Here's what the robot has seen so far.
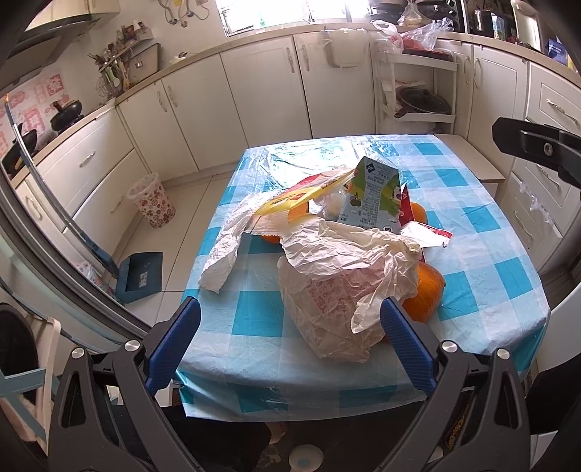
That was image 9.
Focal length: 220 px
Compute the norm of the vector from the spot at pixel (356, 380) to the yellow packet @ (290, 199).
18.8 cm.
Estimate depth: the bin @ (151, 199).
101.1 cm.
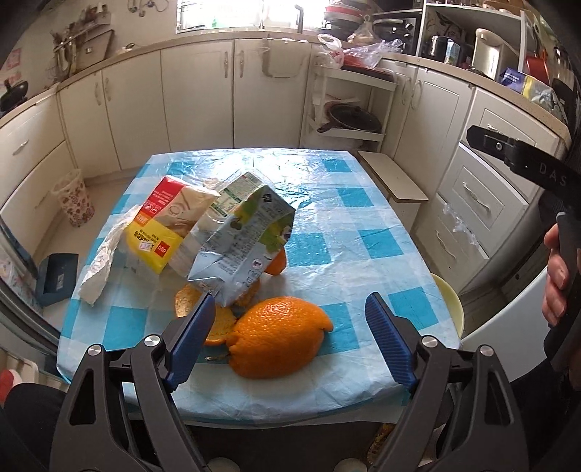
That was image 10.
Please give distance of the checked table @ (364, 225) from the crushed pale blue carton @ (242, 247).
20.1 cm.
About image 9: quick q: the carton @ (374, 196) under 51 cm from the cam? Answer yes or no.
Yes.
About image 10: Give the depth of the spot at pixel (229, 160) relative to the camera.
44.1 cm.
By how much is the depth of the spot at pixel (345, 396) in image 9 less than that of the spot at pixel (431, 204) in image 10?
57.6 cm.
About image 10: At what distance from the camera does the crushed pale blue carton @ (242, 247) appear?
21.3 cm.
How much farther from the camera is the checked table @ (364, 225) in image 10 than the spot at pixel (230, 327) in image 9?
10.6 cm.
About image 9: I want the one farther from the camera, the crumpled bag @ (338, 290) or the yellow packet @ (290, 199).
The yellow packet.
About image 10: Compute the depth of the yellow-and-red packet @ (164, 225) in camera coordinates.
22.0 cm.
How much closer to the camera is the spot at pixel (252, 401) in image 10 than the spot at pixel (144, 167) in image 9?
107.8 cm.
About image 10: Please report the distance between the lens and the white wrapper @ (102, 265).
19.8 cm.
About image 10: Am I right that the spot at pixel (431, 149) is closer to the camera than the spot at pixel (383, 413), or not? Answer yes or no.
No.
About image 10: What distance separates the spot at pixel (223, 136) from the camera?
107.5 cm.
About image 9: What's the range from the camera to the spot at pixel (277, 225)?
22.9 cm.
